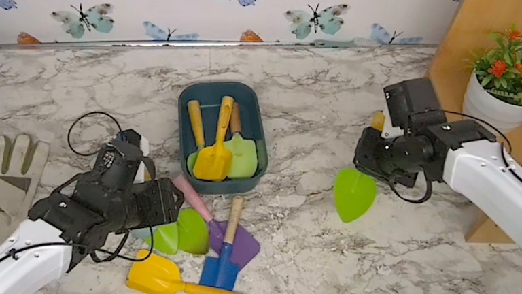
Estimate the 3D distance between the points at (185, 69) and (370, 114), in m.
0.424
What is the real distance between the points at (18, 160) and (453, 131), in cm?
78.1
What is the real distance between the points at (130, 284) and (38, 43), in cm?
66.6
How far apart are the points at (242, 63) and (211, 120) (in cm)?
20.0
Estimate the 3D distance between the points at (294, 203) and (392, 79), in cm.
41.0
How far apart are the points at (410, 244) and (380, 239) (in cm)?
5.4
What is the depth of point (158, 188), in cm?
74.3
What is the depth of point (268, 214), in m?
0.965
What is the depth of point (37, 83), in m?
1.172
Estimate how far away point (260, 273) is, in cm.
89.0
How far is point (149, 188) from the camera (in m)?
0.750
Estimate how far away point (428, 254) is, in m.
0.917
